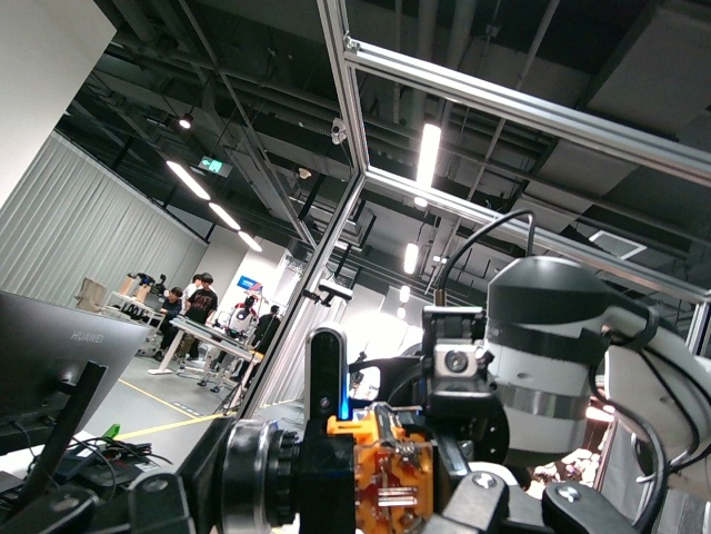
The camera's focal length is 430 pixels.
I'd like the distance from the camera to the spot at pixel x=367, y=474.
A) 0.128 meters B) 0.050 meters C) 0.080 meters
A
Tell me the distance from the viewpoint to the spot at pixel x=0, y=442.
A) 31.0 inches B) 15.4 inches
A
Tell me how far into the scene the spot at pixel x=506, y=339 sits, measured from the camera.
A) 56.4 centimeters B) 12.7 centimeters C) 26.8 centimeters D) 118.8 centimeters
C
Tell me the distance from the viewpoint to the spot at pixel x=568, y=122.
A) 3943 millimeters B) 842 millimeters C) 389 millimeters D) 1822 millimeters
B
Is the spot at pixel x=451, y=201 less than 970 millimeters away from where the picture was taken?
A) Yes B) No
B
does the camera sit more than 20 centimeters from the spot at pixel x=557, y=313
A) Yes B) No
A
